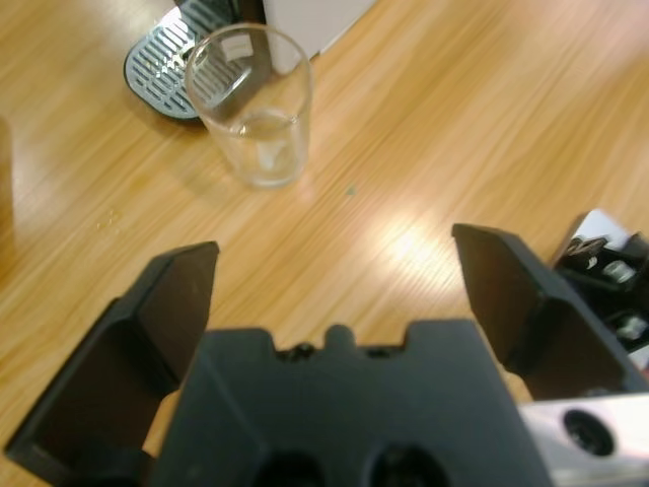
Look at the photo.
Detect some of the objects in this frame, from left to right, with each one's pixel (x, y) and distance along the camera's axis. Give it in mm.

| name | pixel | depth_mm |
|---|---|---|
| black electronic device | [143, 400] | 76 |
| white coffee machine | [154, 68] | 227 |

